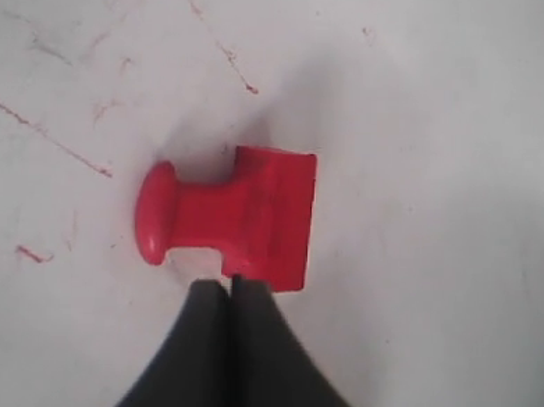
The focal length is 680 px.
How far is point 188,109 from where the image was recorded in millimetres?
197

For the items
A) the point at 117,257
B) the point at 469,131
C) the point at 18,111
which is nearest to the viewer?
the point at 18,111

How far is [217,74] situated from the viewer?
202 millimetres

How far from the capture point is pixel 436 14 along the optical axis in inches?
11.02

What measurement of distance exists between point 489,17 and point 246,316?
0.251 m

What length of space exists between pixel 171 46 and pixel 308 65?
5.8 centimetres

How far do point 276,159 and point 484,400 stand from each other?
8.68 inches

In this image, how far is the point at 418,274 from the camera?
0.299 metres

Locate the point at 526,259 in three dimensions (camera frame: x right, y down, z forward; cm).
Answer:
(13.0, 2.8, 37.1)

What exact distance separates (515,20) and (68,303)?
0.817 ft

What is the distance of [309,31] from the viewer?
228 millimetres

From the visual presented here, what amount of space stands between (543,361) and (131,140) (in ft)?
1.017

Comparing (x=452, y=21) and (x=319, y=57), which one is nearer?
(x=319, y=57)

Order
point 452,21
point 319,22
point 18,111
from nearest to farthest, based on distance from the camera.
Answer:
1. point 18,111
2. point 319,22
3. point 452,21

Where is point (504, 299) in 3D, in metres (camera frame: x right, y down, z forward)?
(0.115, 0.047, 0.360)

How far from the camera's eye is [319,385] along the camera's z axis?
0.281 ft

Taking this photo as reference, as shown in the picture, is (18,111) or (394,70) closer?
(18,111)

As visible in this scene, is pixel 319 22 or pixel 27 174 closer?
pixel 27 174

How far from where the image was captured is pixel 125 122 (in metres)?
0.182

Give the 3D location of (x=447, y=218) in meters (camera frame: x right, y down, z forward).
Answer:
(0.076, 0.006, 0.309)

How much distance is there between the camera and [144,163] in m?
0.189

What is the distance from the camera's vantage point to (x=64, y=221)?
0.174 m

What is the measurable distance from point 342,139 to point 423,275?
8.5 cm
